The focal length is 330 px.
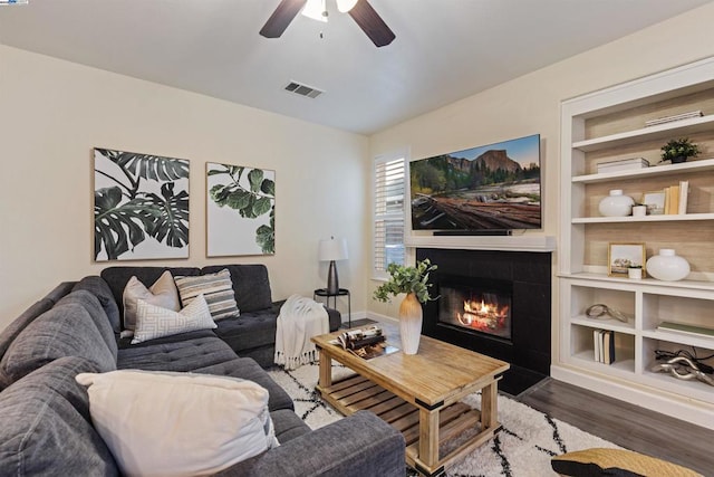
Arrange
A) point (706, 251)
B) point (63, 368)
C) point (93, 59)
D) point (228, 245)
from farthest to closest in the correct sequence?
point (228, 245) → point (93, 59) → point (706, 251) → point (63, 368)

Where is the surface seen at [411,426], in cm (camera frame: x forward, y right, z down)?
(196, 32, 112)

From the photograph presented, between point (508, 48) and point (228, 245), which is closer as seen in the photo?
point (508, 48)

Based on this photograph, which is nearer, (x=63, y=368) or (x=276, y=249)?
(x=63, y=368)

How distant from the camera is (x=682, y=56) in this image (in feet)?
7.22

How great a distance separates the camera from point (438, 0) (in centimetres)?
206

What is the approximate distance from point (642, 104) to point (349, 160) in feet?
10.2

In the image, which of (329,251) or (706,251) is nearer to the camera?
(706,251)

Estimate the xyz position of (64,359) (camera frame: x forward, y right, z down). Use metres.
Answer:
(1.01, -0.89, 0.37)

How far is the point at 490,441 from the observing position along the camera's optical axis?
190cm

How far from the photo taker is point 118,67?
288 centimetres

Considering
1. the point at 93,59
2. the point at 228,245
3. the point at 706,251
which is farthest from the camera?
the point at 228,245

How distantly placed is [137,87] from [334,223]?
8.29 feet

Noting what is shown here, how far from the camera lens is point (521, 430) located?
79.0 inches

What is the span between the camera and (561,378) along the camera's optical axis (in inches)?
108

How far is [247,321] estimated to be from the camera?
2.91 metres

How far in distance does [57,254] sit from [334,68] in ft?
9.25

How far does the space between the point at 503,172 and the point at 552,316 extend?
134cm

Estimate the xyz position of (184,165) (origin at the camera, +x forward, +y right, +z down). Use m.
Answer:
(3.32, -1.73, -0.73)

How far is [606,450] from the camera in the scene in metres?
1.54

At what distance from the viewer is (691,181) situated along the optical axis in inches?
92.0

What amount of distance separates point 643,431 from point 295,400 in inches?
87.4

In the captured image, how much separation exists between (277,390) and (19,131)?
2.96m
